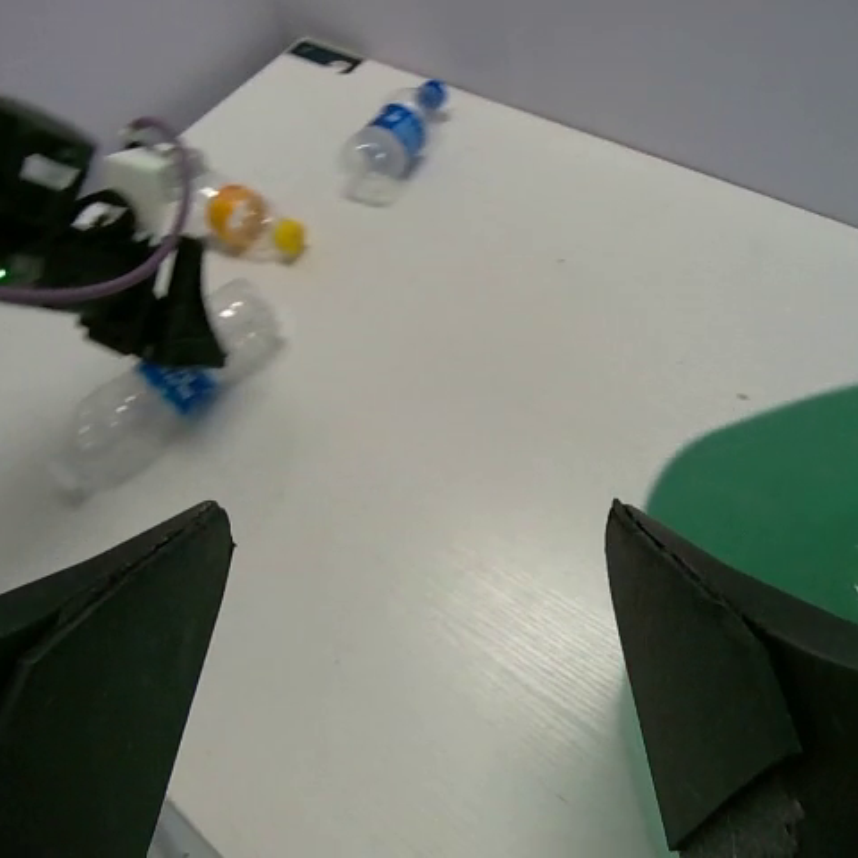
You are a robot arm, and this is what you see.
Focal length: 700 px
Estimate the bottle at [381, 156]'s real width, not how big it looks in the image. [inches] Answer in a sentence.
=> The span of the bottle at [381, 156] from edge to edge is 2.3 in.
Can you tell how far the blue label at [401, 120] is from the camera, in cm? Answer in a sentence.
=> The camera sees the blue label at [401, 120] at a depth of 70.5 cm.
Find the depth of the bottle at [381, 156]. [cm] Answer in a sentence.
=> From the lens, the bottle at [381, 156] is about 70.9 cm away.
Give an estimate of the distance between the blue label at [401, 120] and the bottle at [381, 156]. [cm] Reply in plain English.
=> Straight-line distance, the blue label at [401, 120] to the bottle at [381, 156]: 4.1 cm.
